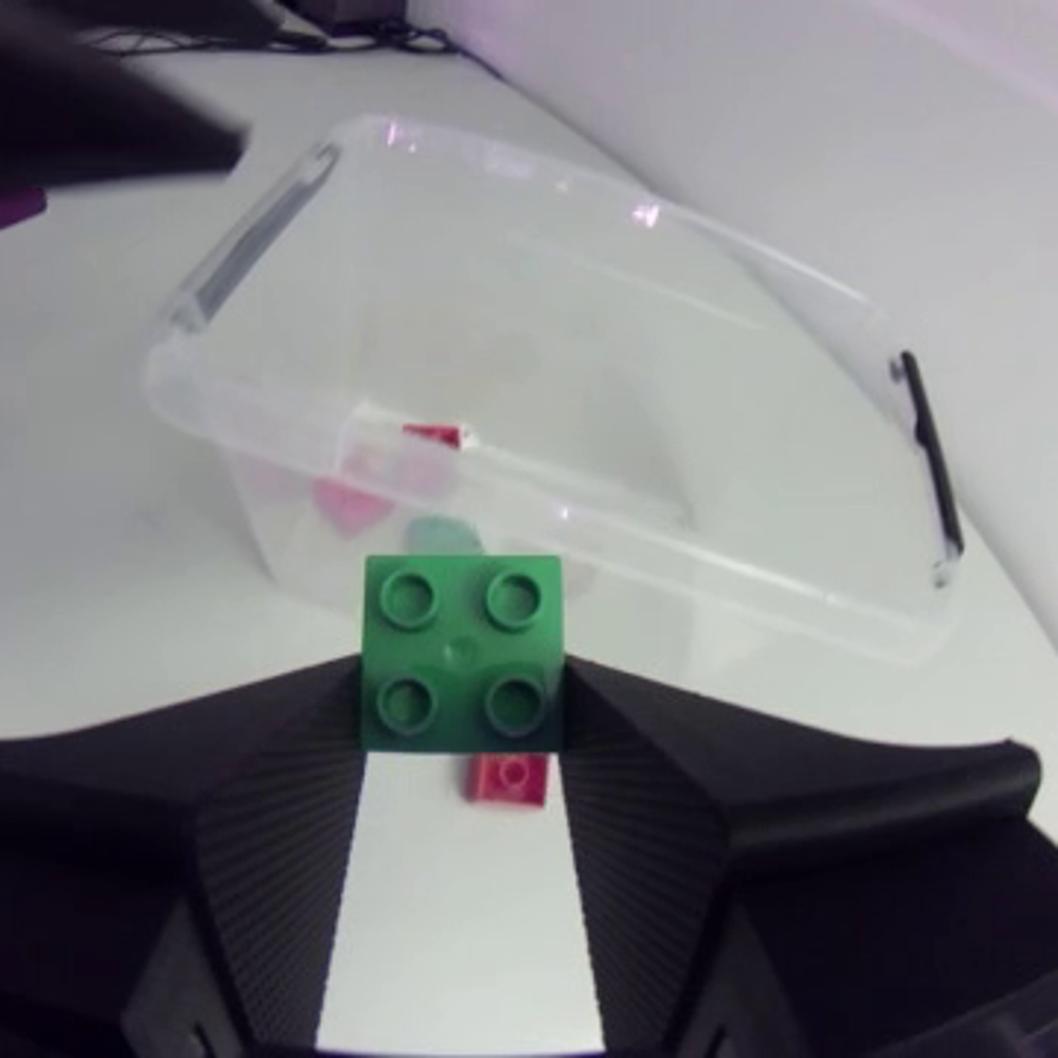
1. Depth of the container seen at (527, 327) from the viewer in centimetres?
Its depth is about 33.7 centimeters.
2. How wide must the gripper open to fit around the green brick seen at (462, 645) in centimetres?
3.1 centimeters, roughly.
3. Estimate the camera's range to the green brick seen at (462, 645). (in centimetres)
About 10.3 centimeters.
